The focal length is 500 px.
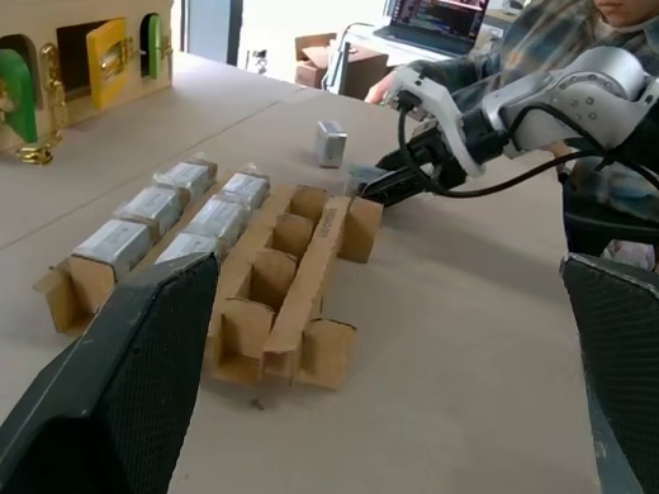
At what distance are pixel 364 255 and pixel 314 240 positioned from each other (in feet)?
0.200

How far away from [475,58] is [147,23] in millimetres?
893

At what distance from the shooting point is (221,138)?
1.816ft

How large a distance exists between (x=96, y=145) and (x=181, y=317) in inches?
18.50

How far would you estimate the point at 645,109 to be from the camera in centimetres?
33.8

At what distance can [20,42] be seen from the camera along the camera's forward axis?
1.409ft

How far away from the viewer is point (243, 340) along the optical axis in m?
0.268

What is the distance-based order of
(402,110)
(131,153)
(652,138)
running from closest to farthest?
(652,138) < (402,110) < (131,153)

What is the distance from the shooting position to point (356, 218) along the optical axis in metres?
0.374

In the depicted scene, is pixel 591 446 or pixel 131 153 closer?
pixel 591 446

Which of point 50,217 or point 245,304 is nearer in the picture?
point 245,304

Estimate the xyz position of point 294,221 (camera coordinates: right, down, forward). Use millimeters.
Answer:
(-24, -18, 348)

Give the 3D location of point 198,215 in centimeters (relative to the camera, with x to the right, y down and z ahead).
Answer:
(-8.3, -2.0, 32.1)

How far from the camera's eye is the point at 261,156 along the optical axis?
0.530m

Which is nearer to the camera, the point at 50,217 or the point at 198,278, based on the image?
the point at 198,278

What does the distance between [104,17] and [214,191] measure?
0.278 m

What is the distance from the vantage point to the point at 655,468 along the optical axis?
0.234 ft

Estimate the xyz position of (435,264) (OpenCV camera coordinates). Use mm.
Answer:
(84, 13, 398)

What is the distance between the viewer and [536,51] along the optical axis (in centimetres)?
101.8

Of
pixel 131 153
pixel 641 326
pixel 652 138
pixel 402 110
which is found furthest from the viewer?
pixel 131 153

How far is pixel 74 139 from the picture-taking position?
492 mm

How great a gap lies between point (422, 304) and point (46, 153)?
0.354 meters

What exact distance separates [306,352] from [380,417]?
0.052 m
